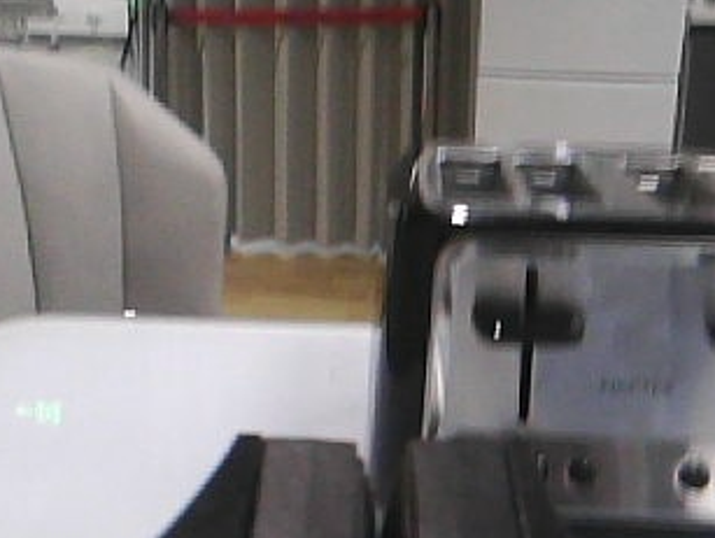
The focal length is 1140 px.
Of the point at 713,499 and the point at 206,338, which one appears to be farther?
the point at 206,338

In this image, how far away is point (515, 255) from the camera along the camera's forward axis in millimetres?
546

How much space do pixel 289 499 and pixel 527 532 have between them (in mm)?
21

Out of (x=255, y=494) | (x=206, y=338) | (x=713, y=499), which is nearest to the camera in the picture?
(x=255, y=494)

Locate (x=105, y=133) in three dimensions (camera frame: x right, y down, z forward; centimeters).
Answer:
(-35.0, -18.8, 160.0)

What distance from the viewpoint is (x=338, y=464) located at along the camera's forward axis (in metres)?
0.110

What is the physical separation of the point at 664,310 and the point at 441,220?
0.117 metres

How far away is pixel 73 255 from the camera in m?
1.547

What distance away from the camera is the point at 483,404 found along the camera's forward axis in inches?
22.34

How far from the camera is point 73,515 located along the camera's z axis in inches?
24.10

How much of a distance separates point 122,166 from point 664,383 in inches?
46.11

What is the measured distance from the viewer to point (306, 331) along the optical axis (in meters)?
0.918

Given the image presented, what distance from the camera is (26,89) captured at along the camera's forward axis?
5.030 feet

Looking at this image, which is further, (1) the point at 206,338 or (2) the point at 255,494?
(1) the point at 206,338

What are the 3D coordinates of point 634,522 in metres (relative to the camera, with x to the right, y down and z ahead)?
(0.138, 0.126, 0.566)

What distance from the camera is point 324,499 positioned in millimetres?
103

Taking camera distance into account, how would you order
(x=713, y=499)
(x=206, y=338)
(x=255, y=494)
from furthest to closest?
(x=206, y=338) → (x=713, y=499) → (x=255, y=494)

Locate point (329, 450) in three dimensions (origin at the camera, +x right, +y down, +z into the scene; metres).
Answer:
(-0.003, 0.018, 0.113)

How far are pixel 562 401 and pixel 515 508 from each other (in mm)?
474

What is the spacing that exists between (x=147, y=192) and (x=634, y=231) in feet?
3.791

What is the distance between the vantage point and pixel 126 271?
162.1 cm

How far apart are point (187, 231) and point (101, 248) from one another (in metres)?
0.121
